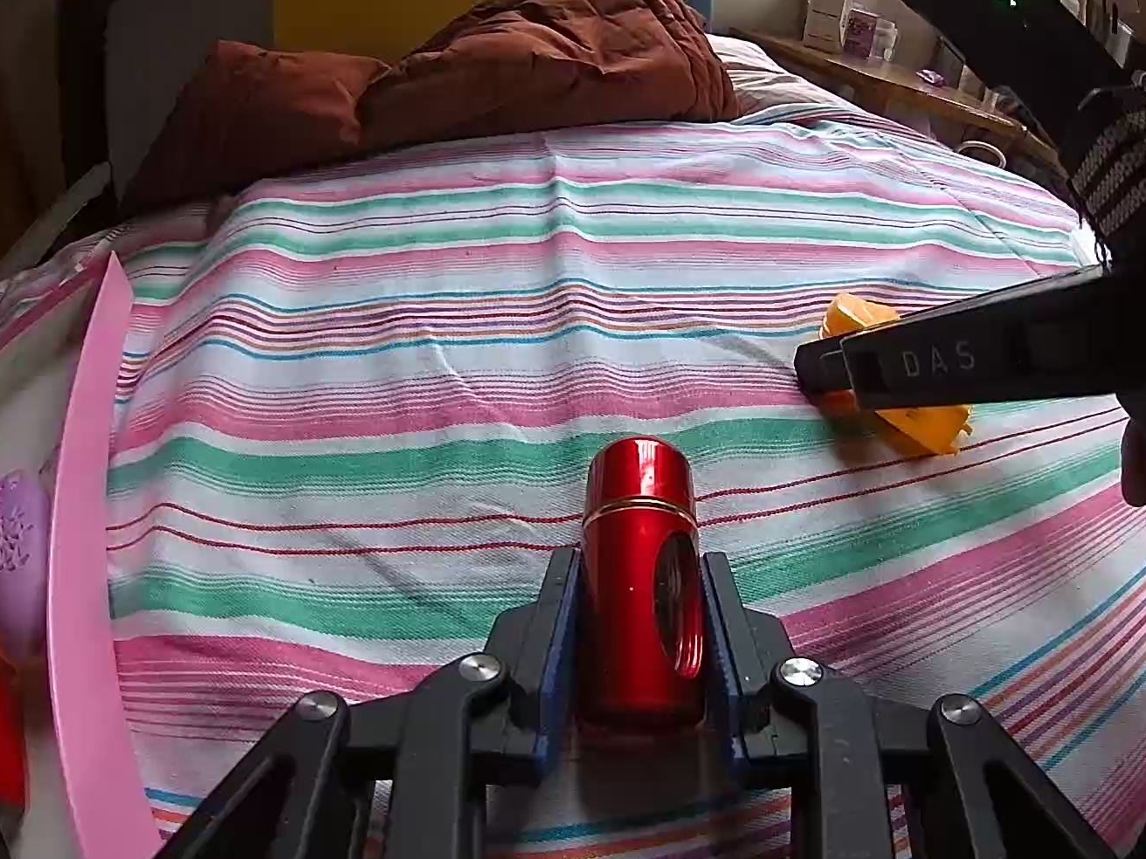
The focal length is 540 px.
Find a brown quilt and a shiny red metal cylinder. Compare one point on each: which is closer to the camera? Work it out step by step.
Brown quilt: pixel (535, 54), depth ≈ 29.8 cm
Shiny red metal cylinder: pixel (640, 569), depth ≈ 10.3 cm
Depths: 10.3 < 29.8
Answer: shiny red metal cylinder
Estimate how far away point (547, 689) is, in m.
0.075
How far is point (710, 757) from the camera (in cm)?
9.4
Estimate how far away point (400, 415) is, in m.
0.149
